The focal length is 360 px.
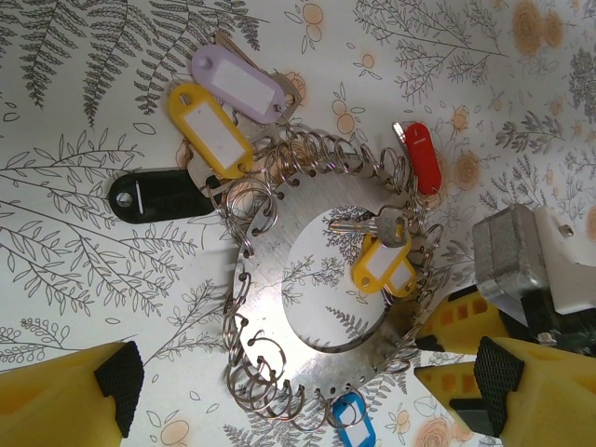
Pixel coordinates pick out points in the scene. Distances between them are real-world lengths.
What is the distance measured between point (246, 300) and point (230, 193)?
0.054m

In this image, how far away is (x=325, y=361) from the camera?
20.8 centimetres

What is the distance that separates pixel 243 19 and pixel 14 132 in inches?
4.40

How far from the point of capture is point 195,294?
0.567 feet

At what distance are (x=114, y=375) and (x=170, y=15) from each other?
150mm

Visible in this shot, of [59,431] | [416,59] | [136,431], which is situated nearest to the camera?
[59,431]

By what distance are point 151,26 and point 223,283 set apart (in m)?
0.121

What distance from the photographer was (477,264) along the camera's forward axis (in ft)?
0.513

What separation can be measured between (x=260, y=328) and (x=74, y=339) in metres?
0.082

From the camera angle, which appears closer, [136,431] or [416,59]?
[136,431]

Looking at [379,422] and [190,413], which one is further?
[379,422]

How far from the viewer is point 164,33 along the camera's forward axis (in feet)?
0.523

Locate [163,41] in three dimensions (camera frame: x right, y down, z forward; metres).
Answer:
(-0.061, -0.081, 0.160)

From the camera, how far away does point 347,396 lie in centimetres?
21.9

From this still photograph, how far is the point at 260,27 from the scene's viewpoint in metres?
0.182

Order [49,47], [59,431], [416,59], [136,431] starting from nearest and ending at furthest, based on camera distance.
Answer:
1. [59,431]
2. [49,47]
3. [136,431]
4. [416,59]

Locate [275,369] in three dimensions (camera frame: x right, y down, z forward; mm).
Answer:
(-14, 78, 194)

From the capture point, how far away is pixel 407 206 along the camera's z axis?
23.6cm

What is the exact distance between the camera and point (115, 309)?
156mm

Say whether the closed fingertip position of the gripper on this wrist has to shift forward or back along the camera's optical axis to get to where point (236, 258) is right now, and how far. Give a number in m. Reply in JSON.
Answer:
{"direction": "forward", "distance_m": 0.088}

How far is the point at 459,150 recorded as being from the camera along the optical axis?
26.4cm

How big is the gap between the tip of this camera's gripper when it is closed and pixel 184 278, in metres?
0.095

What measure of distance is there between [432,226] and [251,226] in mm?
136

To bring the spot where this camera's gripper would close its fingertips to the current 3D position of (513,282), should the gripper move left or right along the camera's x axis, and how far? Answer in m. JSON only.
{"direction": "right", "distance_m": 0.080}

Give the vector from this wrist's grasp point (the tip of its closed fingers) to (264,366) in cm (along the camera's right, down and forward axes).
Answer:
(-2.1, 4.0, 9.6)

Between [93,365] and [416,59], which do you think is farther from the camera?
[416,59]

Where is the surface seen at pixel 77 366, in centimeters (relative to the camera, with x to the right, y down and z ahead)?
(-4.8, 3.0, 7.6)
